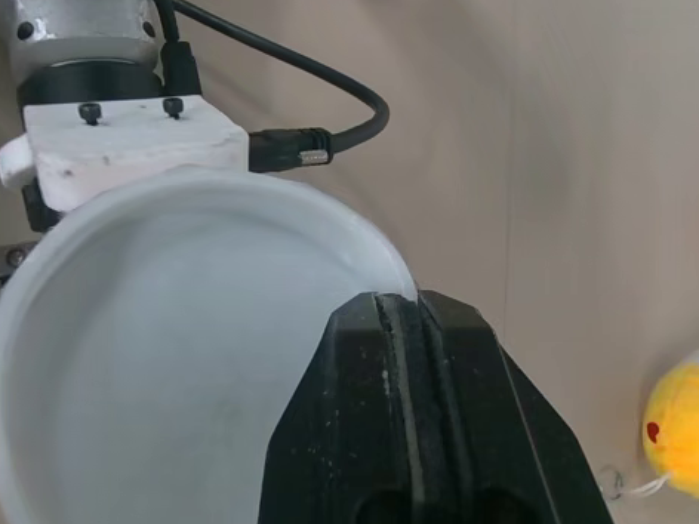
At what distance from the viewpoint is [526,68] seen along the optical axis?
1.118 feet

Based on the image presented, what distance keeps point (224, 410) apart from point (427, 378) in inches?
1.80

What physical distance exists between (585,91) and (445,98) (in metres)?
0.112

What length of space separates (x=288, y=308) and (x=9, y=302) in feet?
0.143

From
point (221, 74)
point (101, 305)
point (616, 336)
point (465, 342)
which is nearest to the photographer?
point (465, 342)

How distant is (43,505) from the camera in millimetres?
84

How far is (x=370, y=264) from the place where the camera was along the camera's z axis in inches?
3.89

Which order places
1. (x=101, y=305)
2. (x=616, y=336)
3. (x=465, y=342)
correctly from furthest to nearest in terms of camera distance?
(x=616, y=336) → (x=101, y=305) → (x=465, y=342)

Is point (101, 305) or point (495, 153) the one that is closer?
point (101, 305)

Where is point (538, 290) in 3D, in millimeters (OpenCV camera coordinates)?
(100, 15, 307)

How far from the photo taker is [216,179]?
89 mm

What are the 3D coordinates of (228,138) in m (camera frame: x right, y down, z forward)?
(-0.033, -0.034, 0.159)

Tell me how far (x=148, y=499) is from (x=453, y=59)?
11.11 inches

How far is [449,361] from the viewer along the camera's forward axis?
0.069 m

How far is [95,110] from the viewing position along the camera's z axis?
0.530ft

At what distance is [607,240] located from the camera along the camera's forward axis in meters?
0.339

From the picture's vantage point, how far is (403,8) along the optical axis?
30.8 cm

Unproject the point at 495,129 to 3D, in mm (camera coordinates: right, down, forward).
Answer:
(80, -73, 319)

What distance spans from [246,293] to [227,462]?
2.9 centimetres

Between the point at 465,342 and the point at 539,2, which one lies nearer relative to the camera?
the point at 465,342

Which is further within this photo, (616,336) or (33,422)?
(616,336)

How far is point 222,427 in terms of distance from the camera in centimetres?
10.1
